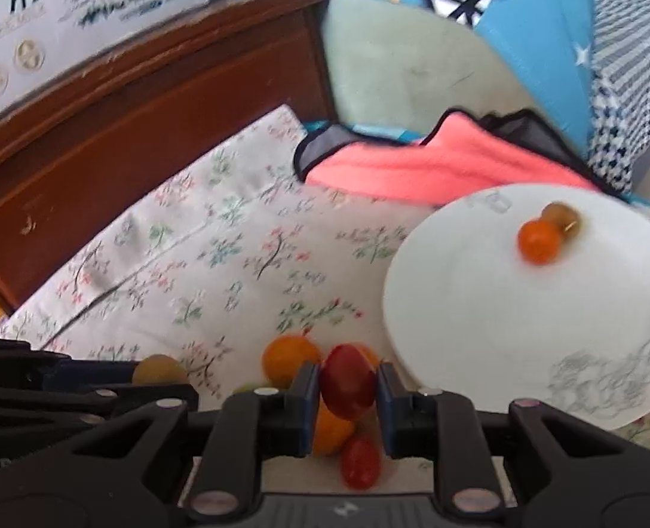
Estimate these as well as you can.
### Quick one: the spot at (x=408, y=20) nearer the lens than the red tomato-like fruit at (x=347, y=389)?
no

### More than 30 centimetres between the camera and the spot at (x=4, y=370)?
no

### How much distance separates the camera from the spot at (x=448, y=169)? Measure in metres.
0.348 metres

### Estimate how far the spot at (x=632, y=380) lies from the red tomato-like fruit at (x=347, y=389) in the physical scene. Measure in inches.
6.4 inches

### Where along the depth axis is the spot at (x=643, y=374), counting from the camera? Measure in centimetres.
18.5 centimetres

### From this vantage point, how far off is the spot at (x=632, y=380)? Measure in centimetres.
18.6 centimetres

